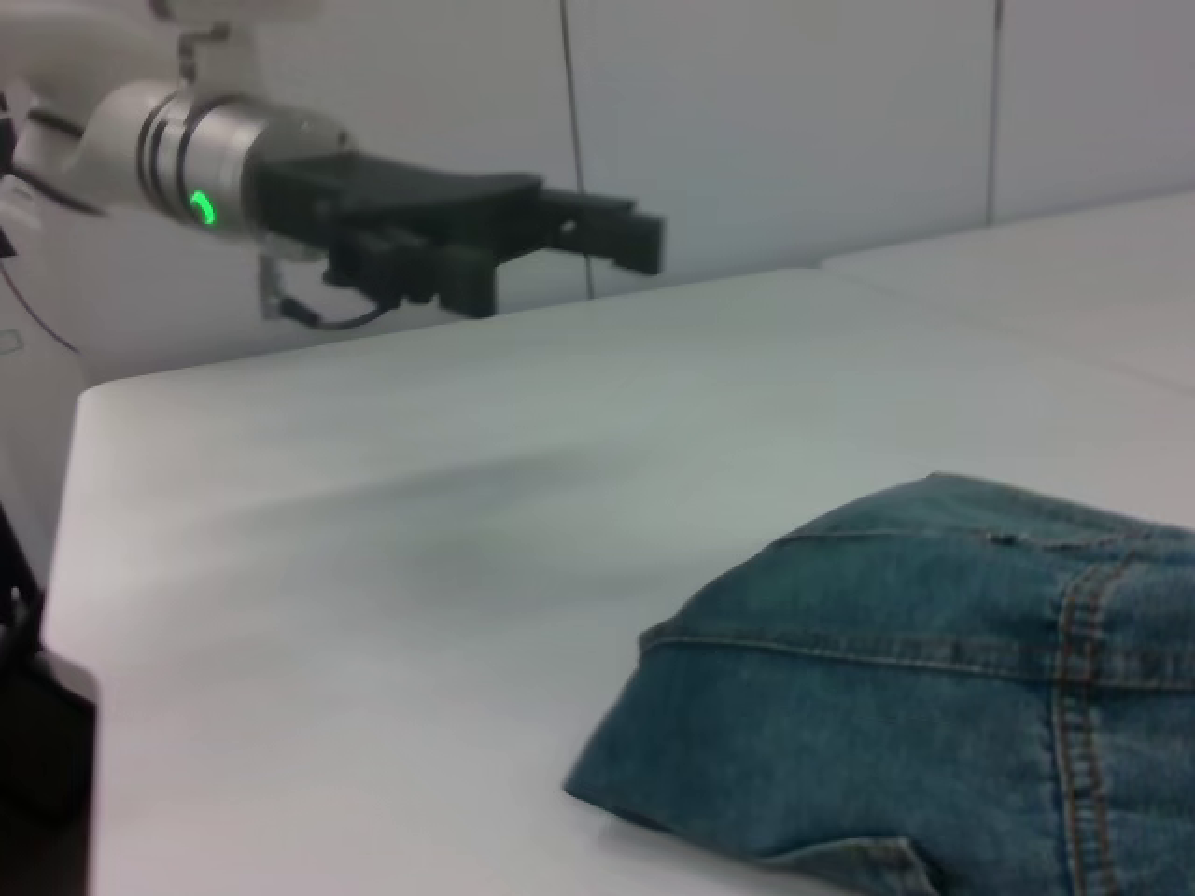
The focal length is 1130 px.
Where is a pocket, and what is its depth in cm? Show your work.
Location: (889, 867)
Endpoints: (770, 867), (930, 867)
Size in pixels = 930 - 770 = 160 px
Real size ≈ 4.5 cm
Distance from the camera = focal length * real size / size in pixels = 1130 * 4.5 / 160 = 31.8 cm
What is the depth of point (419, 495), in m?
0.601
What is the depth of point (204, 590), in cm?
51.9
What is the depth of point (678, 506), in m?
0.557
